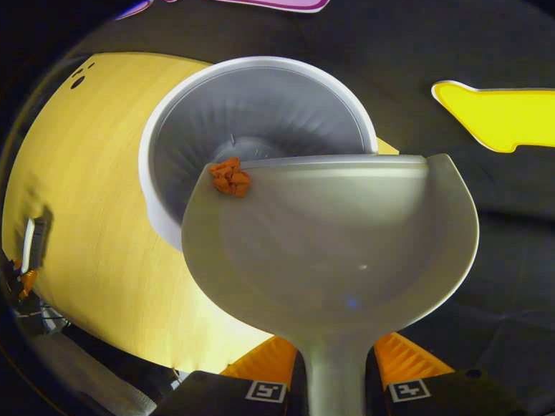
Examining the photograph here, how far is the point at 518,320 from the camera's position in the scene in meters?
0.221

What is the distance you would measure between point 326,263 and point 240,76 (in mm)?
229

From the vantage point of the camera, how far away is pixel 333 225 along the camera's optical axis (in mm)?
181

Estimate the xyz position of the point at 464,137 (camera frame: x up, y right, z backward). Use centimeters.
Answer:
(12.3, 25.1, -22.9)

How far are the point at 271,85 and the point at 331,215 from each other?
18.4cm

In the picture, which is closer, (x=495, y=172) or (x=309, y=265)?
(x=309, y=265)

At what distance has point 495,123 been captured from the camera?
0.150 m

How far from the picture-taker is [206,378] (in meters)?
0.065

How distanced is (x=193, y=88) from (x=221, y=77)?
1.29 inches

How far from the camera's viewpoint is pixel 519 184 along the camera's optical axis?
0.692ft

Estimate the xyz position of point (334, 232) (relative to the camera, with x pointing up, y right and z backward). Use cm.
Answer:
(-2.2, 4.6, -18.0)

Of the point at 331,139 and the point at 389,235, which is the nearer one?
the point at 389,235

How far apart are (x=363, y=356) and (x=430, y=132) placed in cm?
34.7

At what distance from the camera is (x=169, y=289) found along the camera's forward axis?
1.150 ft

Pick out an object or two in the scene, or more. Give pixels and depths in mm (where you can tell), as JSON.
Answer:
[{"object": "broom", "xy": [28, 252]}, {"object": "white ribbed garbage bin", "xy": [210, 115]}, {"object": "orange paper wad", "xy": [230, 175], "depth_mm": 191}, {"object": "white dustpan", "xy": [333, 249], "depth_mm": 176}]

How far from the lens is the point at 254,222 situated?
192mm

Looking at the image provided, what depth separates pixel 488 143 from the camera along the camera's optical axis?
0.623ft
